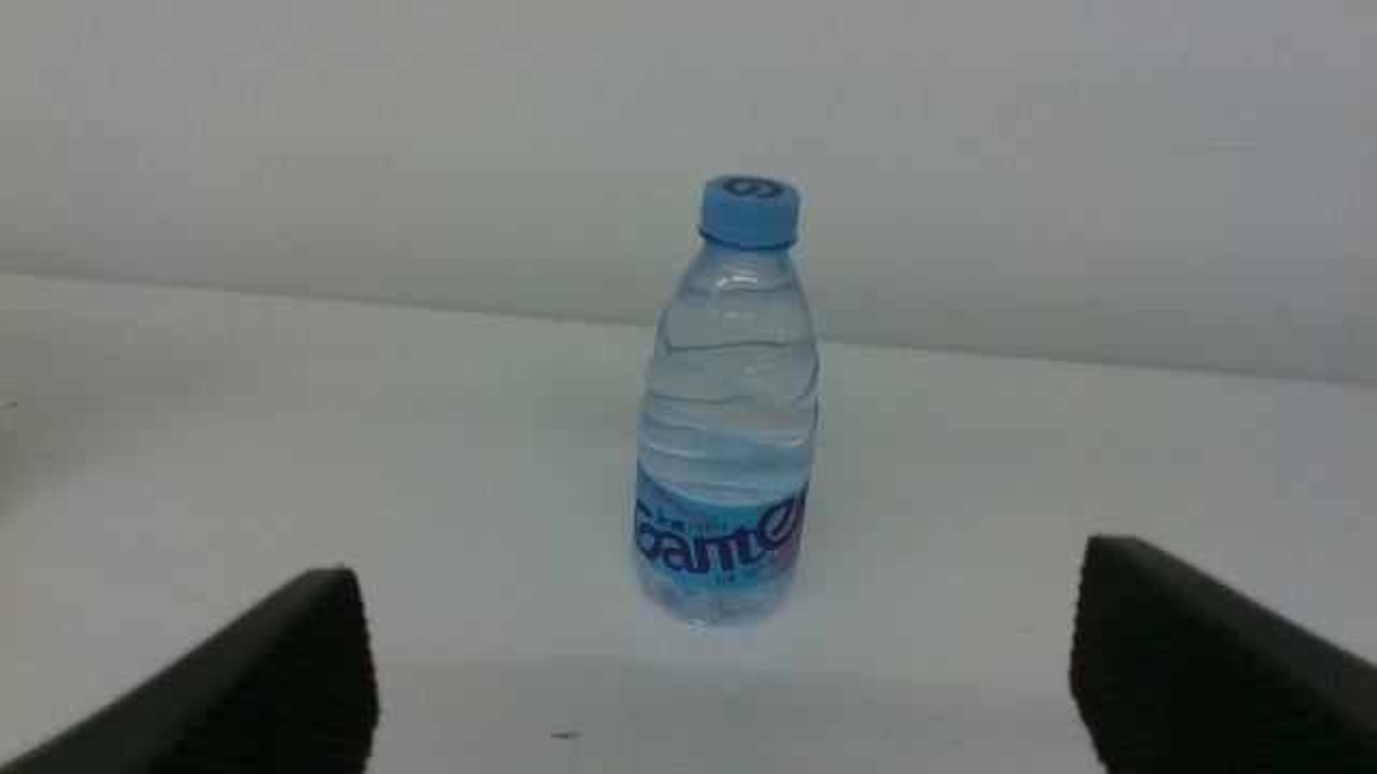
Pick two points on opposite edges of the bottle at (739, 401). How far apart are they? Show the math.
Actual size ~ 6.0 cm
Opposite edges: (647, 394), (816, 408)
Apparent size = sqrt((816 - 647)**2 + (408 - 394)**2) = 170 px
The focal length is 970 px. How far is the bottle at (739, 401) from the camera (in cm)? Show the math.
Depth = focal length * actual size / apparent size = 970 * 6.0 / 170 = 34.2 cm
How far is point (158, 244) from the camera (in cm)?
63.0
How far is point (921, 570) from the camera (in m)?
0.424
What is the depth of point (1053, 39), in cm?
55.0
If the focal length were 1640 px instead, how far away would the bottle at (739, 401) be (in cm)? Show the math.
Depth = focal length * actual size / apparent size = 1640 * 6.0 / 170 = 57.9 cm
